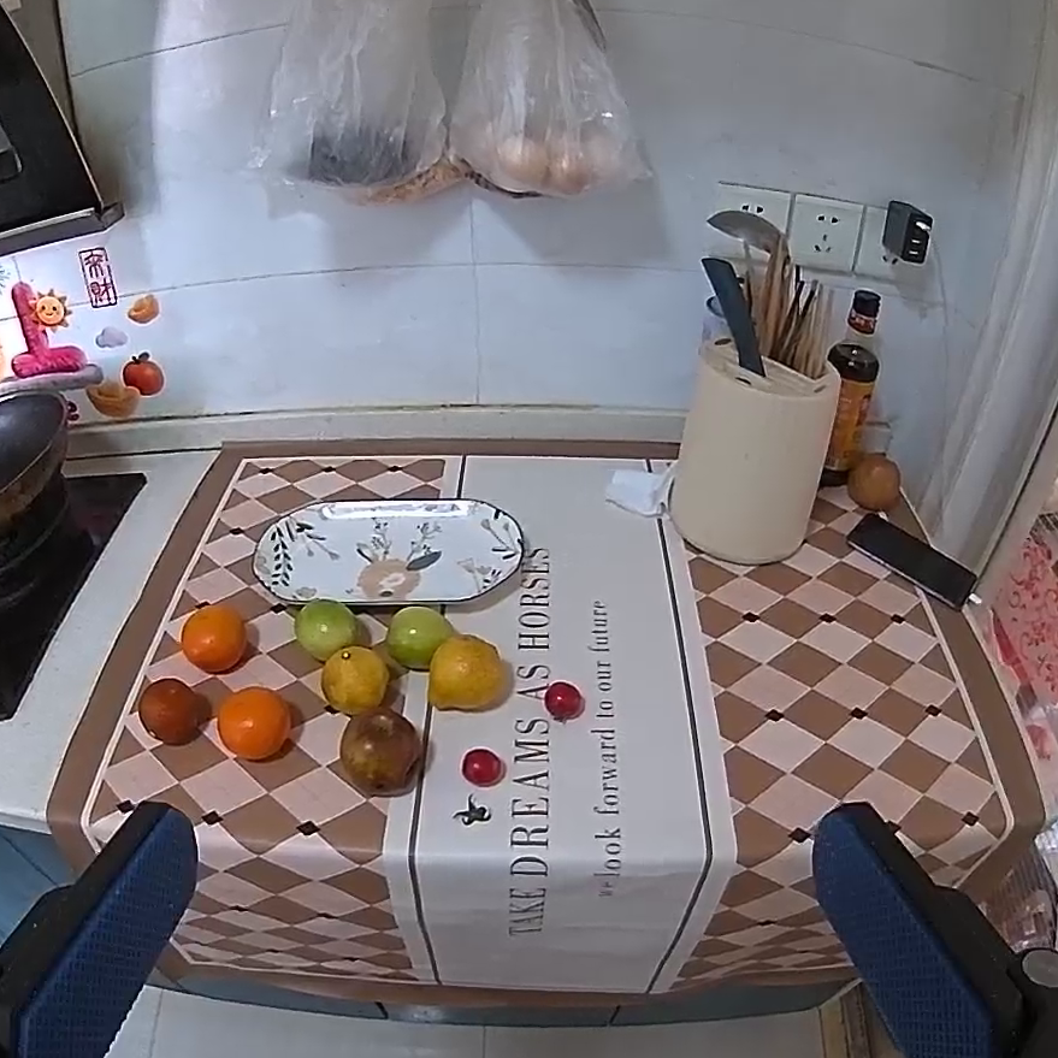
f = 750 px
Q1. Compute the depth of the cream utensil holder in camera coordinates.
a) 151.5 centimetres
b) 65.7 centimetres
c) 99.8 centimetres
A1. b)

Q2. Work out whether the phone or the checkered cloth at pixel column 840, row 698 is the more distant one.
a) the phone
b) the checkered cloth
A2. a)

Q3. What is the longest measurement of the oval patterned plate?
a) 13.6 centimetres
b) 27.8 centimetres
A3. b)

